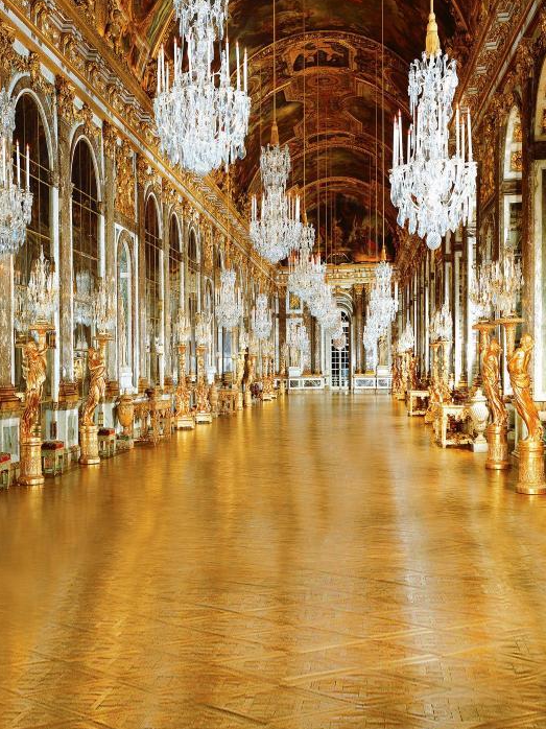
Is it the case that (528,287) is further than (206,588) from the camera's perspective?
Yes

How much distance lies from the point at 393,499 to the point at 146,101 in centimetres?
1191

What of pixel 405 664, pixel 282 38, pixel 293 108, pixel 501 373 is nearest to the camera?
pixel 405 664

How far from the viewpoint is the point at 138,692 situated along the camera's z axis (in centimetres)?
342

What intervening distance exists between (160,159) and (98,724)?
674 inches

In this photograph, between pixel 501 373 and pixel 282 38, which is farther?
pixel 282 38

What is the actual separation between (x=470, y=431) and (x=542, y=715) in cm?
1091

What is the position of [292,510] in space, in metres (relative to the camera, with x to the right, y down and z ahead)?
(0.20, 1.50, 7.71)

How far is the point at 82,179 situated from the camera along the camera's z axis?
13.4 metres

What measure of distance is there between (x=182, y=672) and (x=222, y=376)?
76.9ft

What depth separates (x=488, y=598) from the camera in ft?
15.6

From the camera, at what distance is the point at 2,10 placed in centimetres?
996

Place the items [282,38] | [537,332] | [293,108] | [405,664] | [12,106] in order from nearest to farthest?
[405,664] → [12,106] → [537,332] → [282,38] → [293,108]

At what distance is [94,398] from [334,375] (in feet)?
117

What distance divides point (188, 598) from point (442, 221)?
5.74m

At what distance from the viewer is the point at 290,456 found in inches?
476

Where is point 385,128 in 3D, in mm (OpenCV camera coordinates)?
(4409, -9212, 29232)

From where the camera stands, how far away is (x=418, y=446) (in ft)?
44.9

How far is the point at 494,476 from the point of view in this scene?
985cm

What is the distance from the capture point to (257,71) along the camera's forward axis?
22913 mm

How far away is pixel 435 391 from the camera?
17318 millimetres

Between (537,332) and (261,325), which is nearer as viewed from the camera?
(537,332)

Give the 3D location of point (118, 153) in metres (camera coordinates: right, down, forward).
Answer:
(-3.22, -4.40, 15.44)
